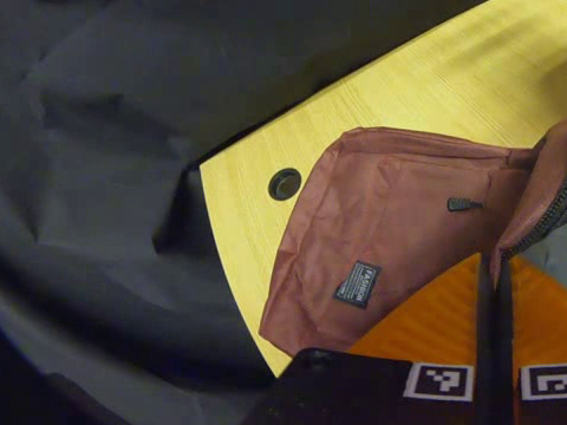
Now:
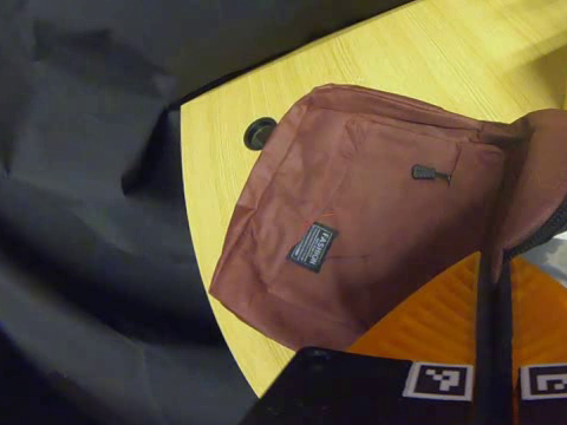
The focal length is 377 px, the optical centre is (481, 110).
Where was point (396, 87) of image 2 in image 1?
[411, 123]
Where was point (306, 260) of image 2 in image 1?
[352, 297]
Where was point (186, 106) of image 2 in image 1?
[205, 165]
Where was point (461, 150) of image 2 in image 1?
[492, 178]
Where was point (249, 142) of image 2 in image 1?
[274, 193]
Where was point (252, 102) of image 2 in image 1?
[271, 154]
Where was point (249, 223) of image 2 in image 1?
[293, 267]
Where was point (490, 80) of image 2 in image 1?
[500, 106]
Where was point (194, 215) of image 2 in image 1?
[230, 268]
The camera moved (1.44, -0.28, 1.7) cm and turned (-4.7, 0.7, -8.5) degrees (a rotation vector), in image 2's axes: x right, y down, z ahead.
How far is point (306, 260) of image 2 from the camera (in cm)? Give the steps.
In image 1: (352, 297)
Lens distortion: too large to triangulate
Depth by eye: about 28.8 cm
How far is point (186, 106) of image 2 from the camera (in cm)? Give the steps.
In image 1: (205, 165)
Lens distortion: too large to triangulate
Depth by eye: about 50.6 cm
